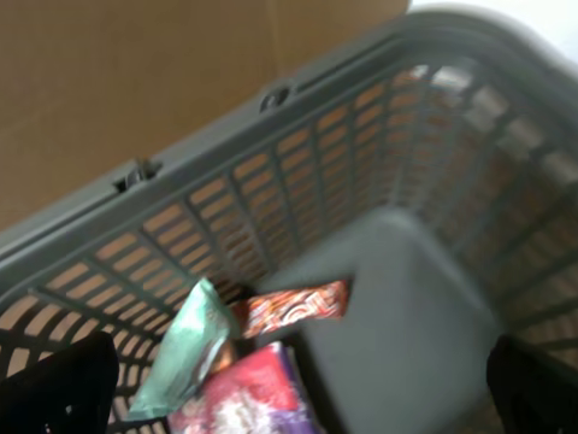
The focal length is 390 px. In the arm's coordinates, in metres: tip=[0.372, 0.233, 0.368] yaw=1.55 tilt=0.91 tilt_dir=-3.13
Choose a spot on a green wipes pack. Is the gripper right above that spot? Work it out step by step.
Green wipes pack: pixel (205, 324)
Going straight down, the gripper lands at: (310, 395)
Gap right in the image ≈ -0.096 m
Gap up in the image ≈ 0.057 m
Image right, in the arm's axes = (cos(yaw), sin(yaw)) = (cos(1.55), sin(1.55)) = (0.021, 1.000)
Image up, in the arm's axes = (-sin(yaw), cos(yaw)) = (-1.000, 0.021)
Move = gap right · image right + gap up · image up = -0.096 · (0.021, 1.000) + 0.057 · (-1.000, 0.021) = (-0.059, -0.095) m
Target = tip + move = (0.372, 0.233) + (-0.059, -0.095) = (0.313, 0.138) m
Distance to move = √((-0.059)² + (-0.095)²) = 0.112 m
Lined up (within 0.02 m)? 0.112 ≥ 0.02, so no
